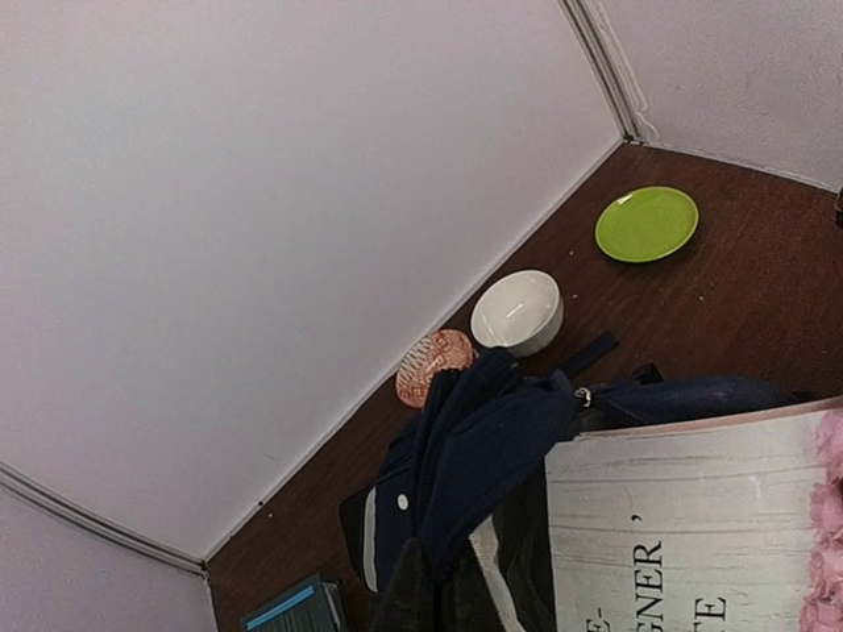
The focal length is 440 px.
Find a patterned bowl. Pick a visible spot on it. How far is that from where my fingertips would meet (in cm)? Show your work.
Where the fingertips would meet: pixel (437, 559), depth ≈ 9.3 cm
Patterned bowl: pixel (443, 349), depth ≈ 61.0 cm
Forward = object depth - fingertip depth = 61.0 - 9.3 = 51.7 cm
Right of the fingertips ≈ 1.3 cm
Down from the fingertips ≈ -2.6 cm
Distance = sqrt(forward^2 + right^2 + down^2) = sqrt(51.7^2 + 1.3^2 + (-2.6)^2) = 51.8 cm
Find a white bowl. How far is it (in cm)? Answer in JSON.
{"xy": [519, 312], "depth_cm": 55.5}
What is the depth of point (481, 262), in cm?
72.0
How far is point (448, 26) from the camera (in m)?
0.533
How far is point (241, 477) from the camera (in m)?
0.681
